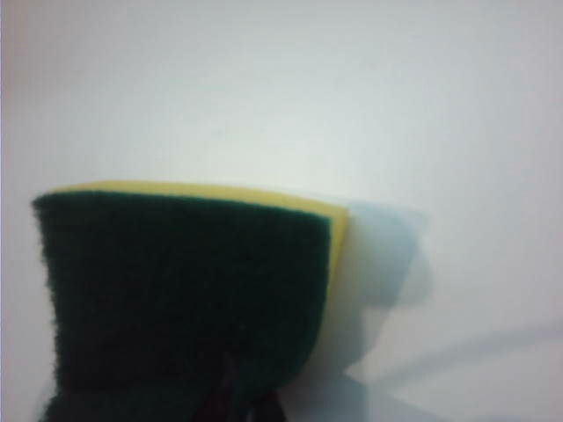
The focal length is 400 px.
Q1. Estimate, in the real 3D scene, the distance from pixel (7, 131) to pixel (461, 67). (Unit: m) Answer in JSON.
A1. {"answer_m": 0.185}

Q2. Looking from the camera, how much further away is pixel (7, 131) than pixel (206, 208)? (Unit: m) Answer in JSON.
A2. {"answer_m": 0.091}

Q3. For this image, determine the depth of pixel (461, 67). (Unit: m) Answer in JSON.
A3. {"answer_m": 0.101}

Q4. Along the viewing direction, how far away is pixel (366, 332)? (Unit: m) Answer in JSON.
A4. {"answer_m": 0.099}

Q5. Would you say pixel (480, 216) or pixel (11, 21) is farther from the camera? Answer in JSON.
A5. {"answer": "pixel (11, 21)"}

